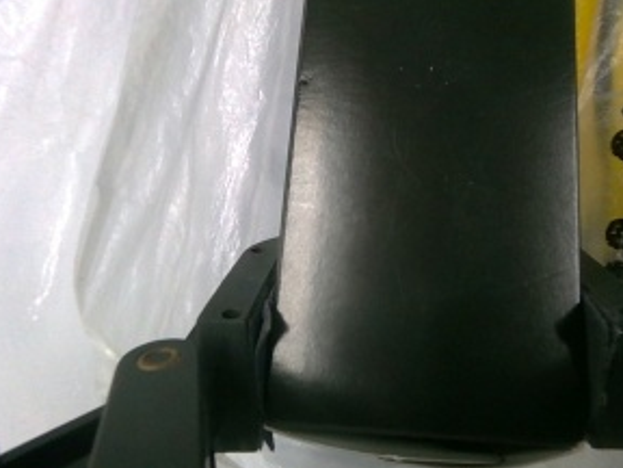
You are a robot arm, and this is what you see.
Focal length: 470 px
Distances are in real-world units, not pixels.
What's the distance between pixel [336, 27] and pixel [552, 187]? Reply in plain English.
It's about 5.3 centimetres.

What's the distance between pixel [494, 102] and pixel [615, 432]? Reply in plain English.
It's about 6.0 centimetres.

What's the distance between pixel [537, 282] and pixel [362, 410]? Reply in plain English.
It's about 3.6 centimetres.

